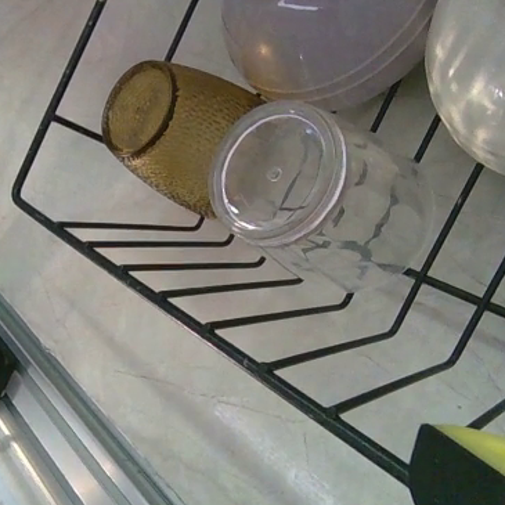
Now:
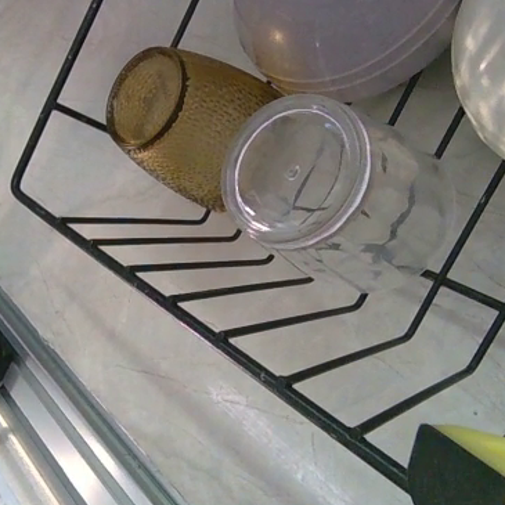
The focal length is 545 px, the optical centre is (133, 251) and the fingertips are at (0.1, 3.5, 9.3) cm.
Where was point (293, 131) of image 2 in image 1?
[276, 136]
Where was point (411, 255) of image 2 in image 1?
[392, 253]
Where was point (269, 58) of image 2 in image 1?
[256, 71]
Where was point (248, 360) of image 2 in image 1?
[233, 349]
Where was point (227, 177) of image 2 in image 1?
[214, 180]
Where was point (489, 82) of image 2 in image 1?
[457, 87]
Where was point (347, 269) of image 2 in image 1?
[331, 266]
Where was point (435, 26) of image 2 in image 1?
[410, 38]
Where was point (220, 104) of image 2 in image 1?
[209, 113]
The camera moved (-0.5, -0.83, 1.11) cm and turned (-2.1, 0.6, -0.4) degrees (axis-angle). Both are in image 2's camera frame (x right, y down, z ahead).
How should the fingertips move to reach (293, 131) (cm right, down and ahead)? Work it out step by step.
In image 1: (276, 136)
Lens distortion: small
Without the rotation = (276, 136) rotated by (2.1, -0.6, 0.4) degrees = (272, 116)
Shift in x = 272 − 293 = -21 px
Pixels from centre = 272 − 133 = 139 px
Depth = (focal length × move right − pixels from centre × move ahead) ÷ shift = (545 × (-0.5) − 139 × 1.11) ÷ (-21) = (-272.5 − 154.29) ÷ (-21) = -426.79 ÷ (-21) = 20.3 cm
Right of the camera = (x − centre x) × depth ÷ focal length = (293 − 133) × 20.3 ÷ 545 = 6.0 cm
Down from the camera = (y − centre y) × depth ÷ focal length = (131 − 251) × 20.3 ÷ 545 = -4.5 cm
From the fingertips = (right, down, depth) − fingertips = (6.0, -4.5, 20.3) − (0.1, 3.5, 9.3) = (5.9, -8.0, 11.0) cm
Between the fingers? no
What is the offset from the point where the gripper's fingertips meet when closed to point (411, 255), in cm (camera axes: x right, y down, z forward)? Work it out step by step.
In image 1: (392, 253)
Lens distortion: small
Without the rotation = (392, 253) rotated by (2.1, -0.6, 0.4) degrees = (385, 235)
Shift in x = 385 − 411 = -26 px
Pixels from centre = 385 − 133 = 252 px
Depth = (focal length × move right − pixels from centre × move ahead) ÷ shift = (545 × (-0.5) − 252 × 1.11) ÷ (-26) = (-272.5 − 279.72) ÷ (-26) = -552.22 ÷ (-26) = 21.2 cm
Right of the camera = (x − centre x) × depth ÷ focal length = (411 − 133) × 21.2 ÷ 545 = 10.8 cm
Down from the camera = (y − centre y) × depth ÷ focal length = (255 − 251) × 21.2 ÷ 545 = 0.2 cm
From the fingertips = (right, down, depth) − fingertips = (10.8, 0.2, 21.2) − (0.1, 3.5, 9.3) = (10.7, -3.3, 11.9) cm
Between the fingers? no
